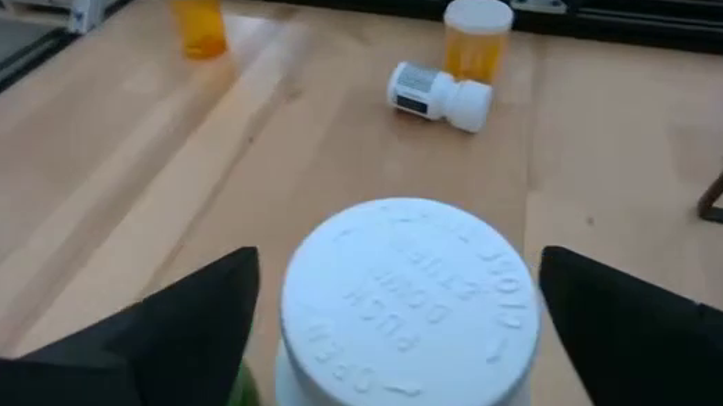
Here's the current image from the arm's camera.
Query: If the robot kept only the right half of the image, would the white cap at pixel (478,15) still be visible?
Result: yes
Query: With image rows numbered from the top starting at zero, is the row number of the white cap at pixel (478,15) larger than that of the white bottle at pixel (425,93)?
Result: no
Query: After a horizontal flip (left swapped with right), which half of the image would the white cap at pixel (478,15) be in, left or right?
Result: left
